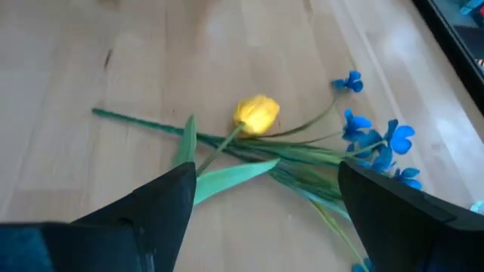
Q: Q: lateral offset of the leaf at pixel x=215, y=181 from the end effector's fingertips. Give it in cm.
A: 2.9 cm to the left
Q: Would a move to the left bring the gripper in line with the green stem at pixel x=209, y=159? Yes or no?
A: yes
Q: How far should I advance the hand so its fingertips are level with the yellow tulip in cm?
A: around 10.7 cm
Q: Check the wrist cam and decide if the hand goes up or down to aim at the leaf at pixel x=215, y=181.
A: down
